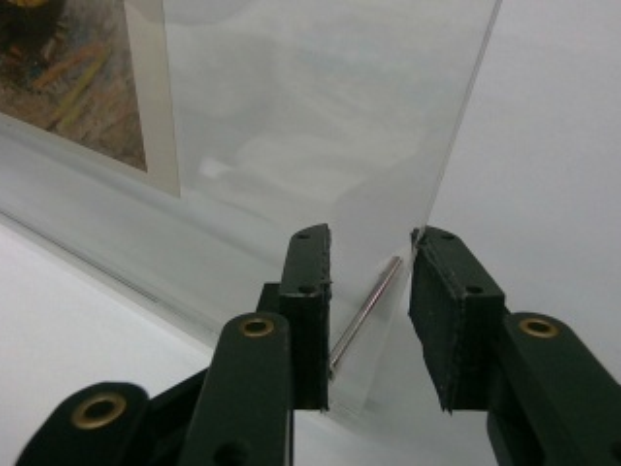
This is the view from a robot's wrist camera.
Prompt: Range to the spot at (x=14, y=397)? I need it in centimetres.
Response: ~16.1cm

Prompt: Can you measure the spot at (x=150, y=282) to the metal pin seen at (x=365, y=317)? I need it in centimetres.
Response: ~10.1cm

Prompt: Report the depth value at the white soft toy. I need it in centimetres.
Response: I can't find the white soft toy in this picture.

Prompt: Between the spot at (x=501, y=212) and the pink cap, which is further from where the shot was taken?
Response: I don't see a pink cap.

